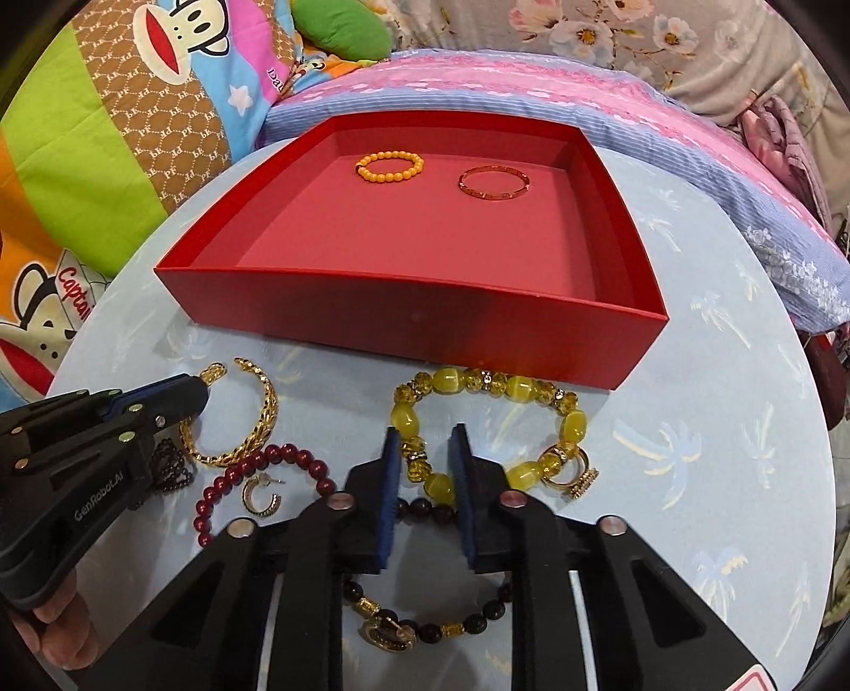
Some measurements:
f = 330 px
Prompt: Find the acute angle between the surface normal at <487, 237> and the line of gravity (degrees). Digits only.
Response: 1

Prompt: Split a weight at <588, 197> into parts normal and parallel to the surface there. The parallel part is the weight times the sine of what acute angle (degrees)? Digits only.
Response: 85

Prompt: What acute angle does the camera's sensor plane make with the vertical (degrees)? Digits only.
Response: 54

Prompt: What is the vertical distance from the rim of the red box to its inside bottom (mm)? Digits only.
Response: 51

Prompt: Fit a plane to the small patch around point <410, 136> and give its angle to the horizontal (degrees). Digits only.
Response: 84

